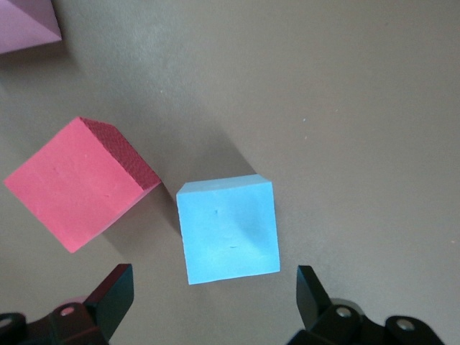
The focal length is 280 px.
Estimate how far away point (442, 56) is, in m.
0.24
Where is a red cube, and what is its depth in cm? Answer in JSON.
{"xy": [79, 183], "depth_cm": 17.0}
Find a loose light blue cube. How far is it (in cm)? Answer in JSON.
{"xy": [228, 230], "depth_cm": 17.7}
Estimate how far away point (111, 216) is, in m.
0.17
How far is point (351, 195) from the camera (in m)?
0.24
